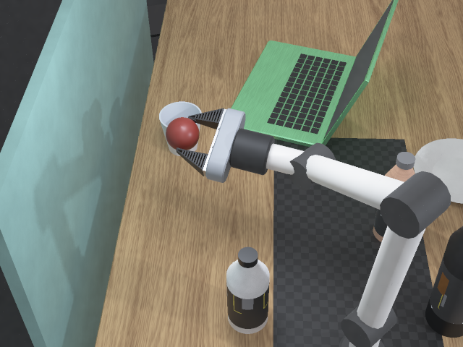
Input: What is the true 3D distance from the spot at pixel [287, 64] to the spot at pixel [381, 131]?
Output: 0.3 metres
Input: From where this photo was taken, how far away is the laptop at [307, 87]?
Output: 1.6 metres
Input: Estimate the distance between the camera and the ball at [182, 134].
Output: 1.1 metres
Input: Between the spot at pixel [307, 119] and the bottle at [247, 292], what's closest to the camera?
Output: the bottle at [247, 292]
Input: What's the distance to the spot at pixel [359, 331] from the camera position?
Output: 1.0 metres
Input: How far away from the viewer does the spot at pixel [234, 149] sit?
Output: 1.1 metres
Input: How far does the spot at pixel [381, 131] lie from the point of view of this shot?
Output: 1.5 metres
